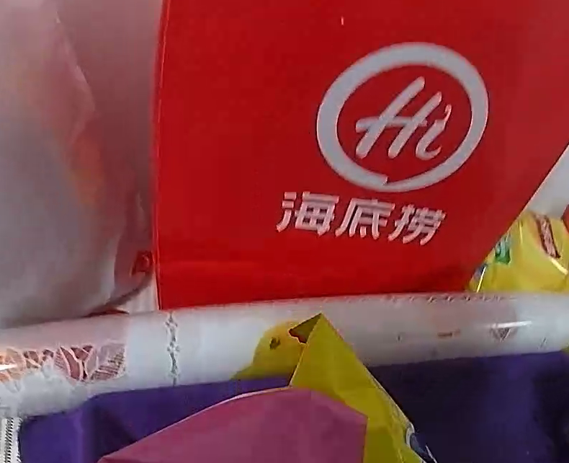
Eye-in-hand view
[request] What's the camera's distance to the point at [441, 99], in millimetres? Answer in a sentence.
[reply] The range from the camera to the point at [441, 99] is 194mm.
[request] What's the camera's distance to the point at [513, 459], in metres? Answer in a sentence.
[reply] The point at [513, 459] appears at a camera distance of 0.234m.
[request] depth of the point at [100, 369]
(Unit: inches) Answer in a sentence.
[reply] In this image, the depth of the point at [100, 369] is roughly 7.5in.
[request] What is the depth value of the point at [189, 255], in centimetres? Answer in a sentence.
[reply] The camera is separated from the point at [189, 255] by 24.8cm.
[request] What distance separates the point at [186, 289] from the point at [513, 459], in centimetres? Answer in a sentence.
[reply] As the crow flies, the point at [186, 289] to the point at [513, 459] is 23.9cm.
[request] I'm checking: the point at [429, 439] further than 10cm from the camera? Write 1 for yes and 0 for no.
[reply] 1
